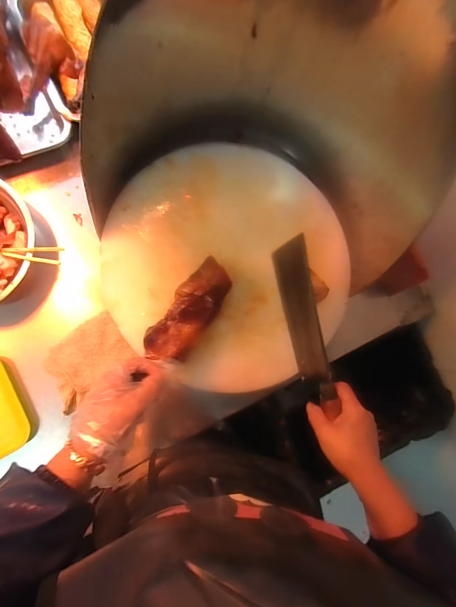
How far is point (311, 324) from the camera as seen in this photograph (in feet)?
1.38

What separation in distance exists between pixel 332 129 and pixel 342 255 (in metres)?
0.20

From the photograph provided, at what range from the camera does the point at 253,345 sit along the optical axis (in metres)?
0.53

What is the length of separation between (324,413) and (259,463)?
105 mm

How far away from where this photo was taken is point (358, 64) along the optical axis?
0.41m

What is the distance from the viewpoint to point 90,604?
17.0 cm

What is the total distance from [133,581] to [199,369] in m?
0.32

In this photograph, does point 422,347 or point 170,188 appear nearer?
point 170,188

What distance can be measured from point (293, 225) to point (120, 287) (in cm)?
30.6

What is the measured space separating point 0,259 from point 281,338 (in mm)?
468

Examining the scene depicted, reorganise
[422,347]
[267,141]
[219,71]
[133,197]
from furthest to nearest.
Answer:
[422,347], [267,141], [133,197], [219,71]

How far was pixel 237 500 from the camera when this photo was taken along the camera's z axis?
254 mm

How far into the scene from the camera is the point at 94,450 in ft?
1.04

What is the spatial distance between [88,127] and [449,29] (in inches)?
15.18

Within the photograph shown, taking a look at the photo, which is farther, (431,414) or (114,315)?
(431,414)

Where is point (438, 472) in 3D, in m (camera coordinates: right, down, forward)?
(0.715, 0.577, 1.116)

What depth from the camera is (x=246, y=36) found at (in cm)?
40.6

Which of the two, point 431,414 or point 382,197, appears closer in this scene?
point 382,197

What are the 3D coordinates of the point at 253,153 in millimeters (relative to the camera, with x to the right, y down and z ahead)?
(44, -264, 568)

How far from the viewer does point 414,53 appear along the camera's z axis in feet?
1.19

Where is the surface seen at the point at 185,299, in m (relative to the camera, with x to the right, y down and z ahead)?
(-0.064, -0.006, 0.472)

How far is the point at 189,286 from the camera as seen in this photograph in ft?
1.58

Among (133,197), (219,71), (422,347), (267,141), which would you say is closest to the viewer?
(219,71)
